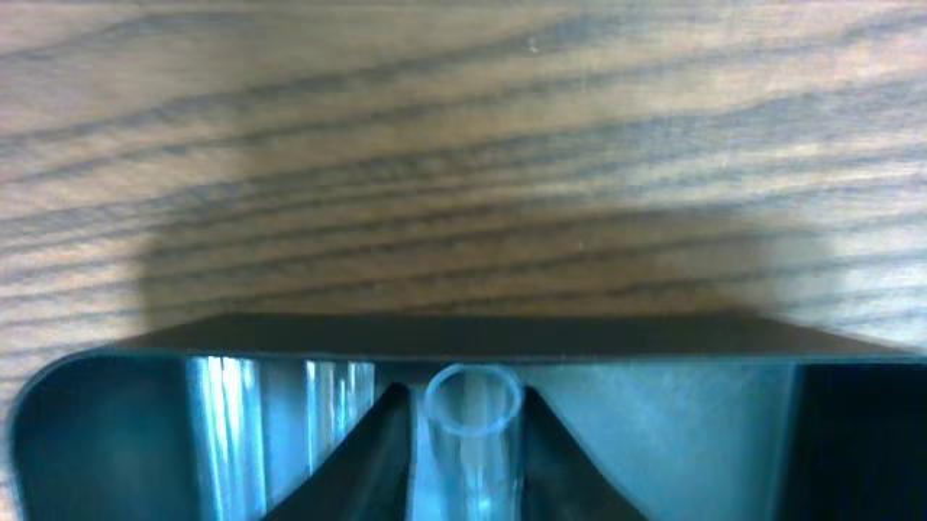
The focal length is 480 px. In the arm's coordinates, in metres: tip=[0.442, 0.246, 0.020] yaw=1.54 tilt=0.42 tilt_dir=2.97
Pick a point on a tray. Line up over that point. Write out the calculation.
Tray: at (435, 336)
Where the gripper would land: (467, 363)
Gap right in the image: about -0.006 m
Gap up in the image: about 0.013 m
Image right, in the arm's axes = (cos(yaw), sin(yaw)) = (cos(1.54), sin(1.54)) = (0.031, 1.000)
Image up, in the arm's axes = (-sin(yaw), cos(yaw)) = (-1.000, 0.031)
Move = gap right * image right + gap up * image up = -0.006 * (0.031, 1.000) + 0.013 * (-1.000, 0.031) = (-0.013, -0.006) m
Target = tip + move = (0.442, 0.246) + (-0.013, -0.006) = (0.429, 0.240) m
Distance to move = sqrt((-0.013)^2 + (-0.006)^2) = 0.014 m
Already lined up (within 0.02 m)? 0.014 < 0.02, so yes
